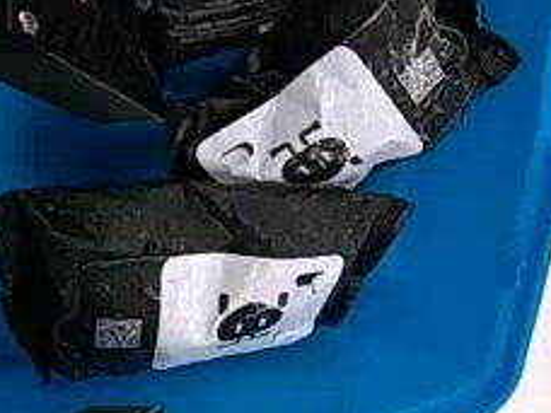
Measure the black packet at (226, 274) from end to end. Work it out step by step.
True size: about 12.2 cm
Edge pixels: (1, 287), (372, 267)
Apparent size = sqrt((372 - 1)^2 + (287 - 267)^2) = 372 px
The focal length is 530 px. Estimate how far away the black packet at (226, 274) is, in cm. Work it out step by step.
Distance = focal length * true size / apparent size = 530 * 12.2 / 372 = 17.4 cm
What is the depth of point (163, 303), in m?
0.170
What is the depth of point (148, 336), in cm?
17.4
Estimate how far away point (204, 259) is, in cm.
17.2
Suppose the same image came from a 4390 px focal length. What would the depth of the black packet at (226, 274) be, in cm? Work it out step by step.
Distance = focal length * true size / apparent size = 4390 * 12.2 / 372 = 144.0 cm
